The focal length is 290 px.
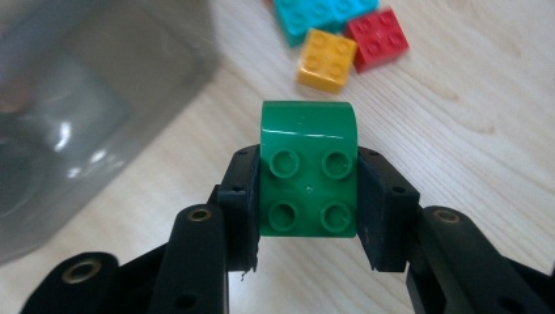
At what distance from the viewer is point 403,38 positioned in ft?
0.600

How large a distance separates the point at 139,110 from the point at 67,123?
48mm

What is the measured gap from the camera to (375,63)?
190 mm

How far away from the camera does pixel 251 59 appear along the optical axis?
202 millimetres

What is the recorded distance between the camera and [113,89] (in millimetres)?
196

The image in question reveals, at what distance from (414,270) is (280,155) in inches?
2.12

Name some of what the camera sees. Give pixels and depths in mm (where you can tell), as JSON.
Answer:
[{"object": "yellow brick", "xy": [326, 59], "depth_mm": 182}, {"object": "red brick", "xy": [378, 37], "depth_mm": 185}, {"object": "teal brick", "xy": [323, 12]}, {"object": "green brick", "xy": [308, 177], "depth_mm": 101}]

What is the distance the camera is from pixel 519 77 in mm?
203

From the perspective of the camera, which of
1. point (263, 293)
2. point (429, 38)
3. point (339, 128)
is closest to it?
point (339, 128)

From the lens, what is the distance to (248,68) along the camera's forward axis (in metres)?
0.201

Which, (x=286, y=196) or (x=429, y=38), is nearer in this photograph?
(x=286, y=196)

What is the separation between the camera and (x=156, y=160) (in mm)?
191

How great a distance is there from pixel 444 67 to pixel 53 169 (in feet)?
0.916

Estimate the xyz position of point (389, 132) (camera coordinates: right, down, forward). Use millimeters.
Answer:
(77, -16, 196)

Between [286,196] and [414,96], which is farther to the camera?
[414,96]

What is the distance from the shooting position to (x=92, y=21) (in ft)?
0.664

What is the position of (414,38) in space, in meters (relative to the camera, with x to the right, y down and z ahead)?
(0.100, -0.086, 0.206)

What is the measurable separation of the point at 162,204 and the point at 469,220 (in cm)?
17.1
